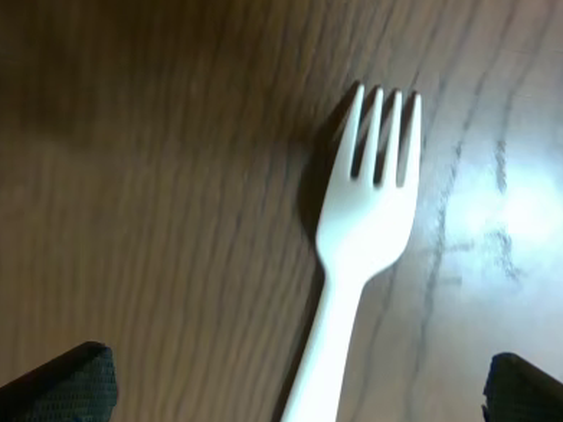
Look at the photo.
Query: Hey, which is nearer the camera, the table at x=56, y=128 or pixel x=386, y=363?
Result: the table at x=56, y=128
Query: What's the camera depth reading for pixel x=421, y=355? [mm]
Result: about 162 mm
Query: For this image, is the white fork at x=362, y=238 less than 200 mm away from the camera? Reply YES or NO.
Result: YES
